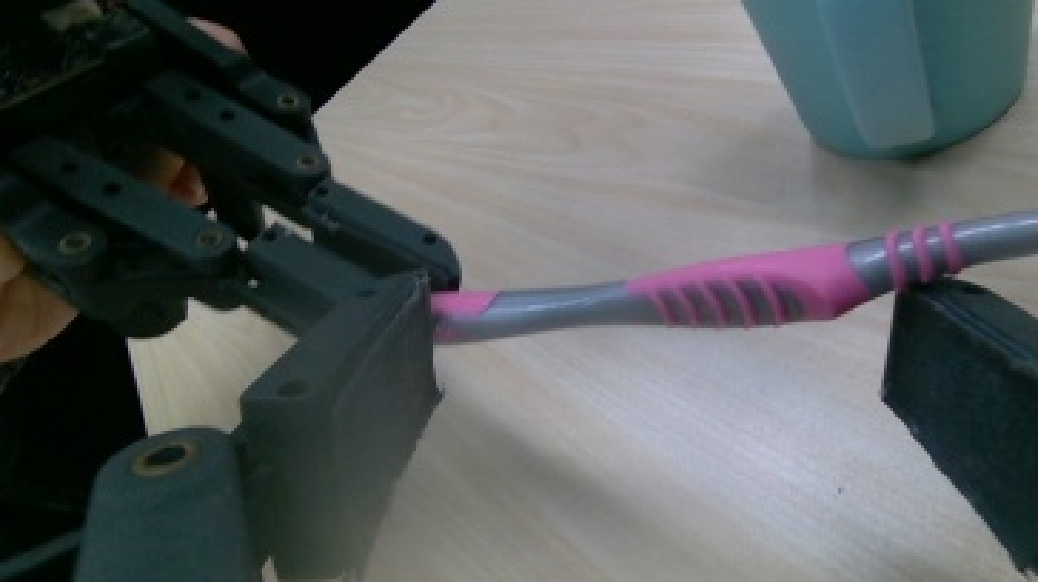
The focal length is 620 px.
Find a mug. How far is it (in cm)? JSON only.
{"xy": [888, 7], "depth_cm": 12.6}
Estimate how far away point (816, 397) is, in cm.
16.0
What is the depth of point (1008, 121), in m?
0.187
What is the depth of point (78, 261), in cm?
11.5
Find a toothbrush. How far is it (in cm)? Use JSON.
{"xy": [794, 286], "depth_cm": 8.7}
